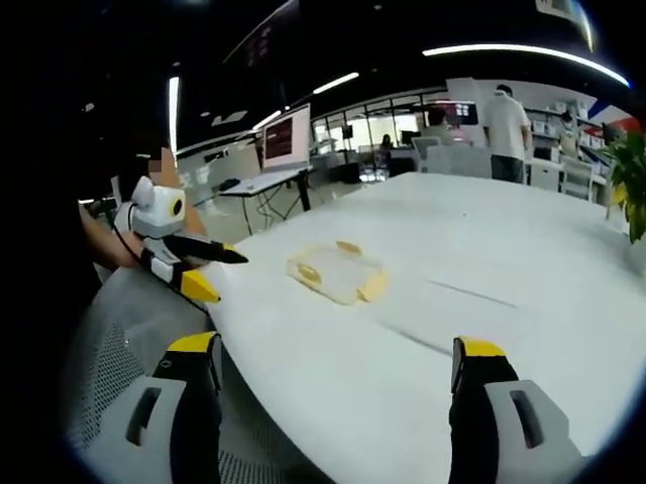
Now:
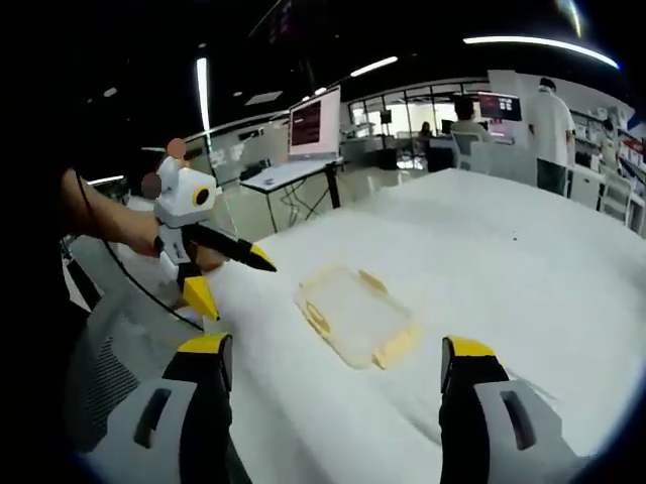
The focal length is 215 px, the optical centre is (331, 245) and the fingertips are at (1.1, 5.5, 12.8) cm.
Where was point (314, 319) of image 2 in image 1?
[306, 276]
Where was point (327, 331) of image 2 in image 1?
[318, 282]
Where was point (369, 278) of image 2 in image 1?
[347, 245]
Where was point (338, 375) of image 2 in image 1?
[330, 312]
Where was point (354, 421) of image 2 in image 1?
[353, 341]
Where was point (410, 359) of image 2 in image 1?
[387, 294]
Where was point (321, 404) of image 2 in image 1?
[322, 334]
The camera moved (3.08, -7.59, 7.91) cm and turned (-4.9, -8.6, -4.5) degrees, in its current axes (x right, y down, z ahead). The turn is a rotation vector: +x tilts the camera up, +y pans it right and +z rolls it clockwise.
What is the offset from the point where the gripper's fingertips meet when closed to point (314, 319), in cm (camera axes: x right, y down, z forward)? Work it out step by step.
Same point in image 1: (306, 276)
Lens distortion: small
Without the rotation = (306, 276) rotated by (4.9, 8.6, 4.5) degrees = (337, 256)
Parallax in y = 256 − 319 = -63 px
Pixels from centre = 256 − 245 = 11 px
Depth = (focal length × move down − pixels from centre × move ahead) / parallax = (215 × (-7.59) − 11 × 7.91) / (-63) = (-1631.85 − 87.01) / (-63) = -1718.86 / (-63) = 27.3 cm
Right of the camera ≈ -2.2 cm
Down from the camera ≈ 9.8 cm
From the fingertips = (right, down, depth) − fingertips = (-2.2, 9.8, 27.3) − (1.1, 5.5, 12.8) = (-3.3, 4.3, 14.5) cm
If I closed now, would that point be between the fingertips? no
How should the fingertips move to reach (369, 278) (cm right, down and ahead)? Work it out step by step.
Same point in image 1: (347, 245)
Lens distortion: small
Without the rotation = (347, 245) rotated by (4.9, 8.6, 4.5) degrees = (381, 229)
Parallax in y = 229 − 278 = -49 px
Pixels from centre = 229 − 245 = -16 px
Depth = (focal length × move down − pixels from centre × move ahead) / parallax = (215 × (-7.59) − (-16) × 7.91) / (-49) = (-1631.85 − (-126.56)) / (-49) = -1505.29 / (-49) = 30.7 cm
Right of the camera ≈ 5.6 cm
Down from the camera ≈ 4.9 cm
From the fingertips = (right, down, depth) − fingertips = (5.6, 4.9, 30.7) − (1.1, 5.5, 12.8) = (4.5, -0.6, 17.9) cm
If I closed now, would that point be between the fingertips? no
